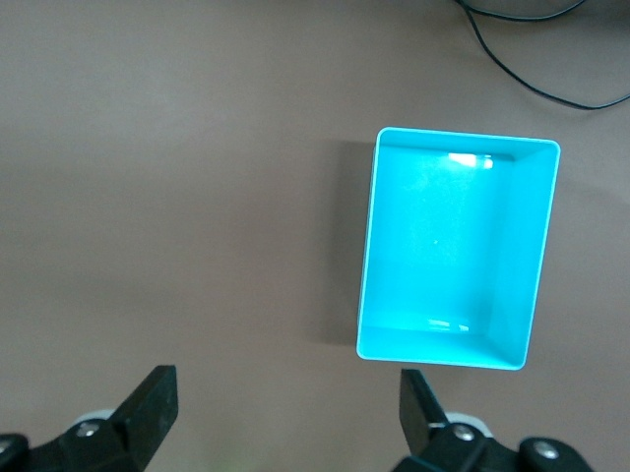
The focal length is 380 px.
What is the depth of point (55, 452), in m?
0.100
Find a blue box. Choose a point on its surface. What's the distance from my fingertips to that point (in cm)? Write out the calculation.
Where the fingertips would meet: pixel (292, 376), depth ≈ 16.4 cm
Blue box: pixel (460, 202), depth ≈ 60.4 cm
Ahead = object depth - fingertip depth = 60.4 - 16.4 = 44.0 cm
Right of the fingertips ≈ 23.8 cm
Down from the fingertips ≈ -11.6 cm
Distance = √(ahead² + right² + down²) = √(44.0² + 23.8² + (-11.6)²) = 51.4 cm
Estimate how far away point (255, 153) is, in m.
0.600
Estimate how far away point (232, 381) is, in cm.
65.6
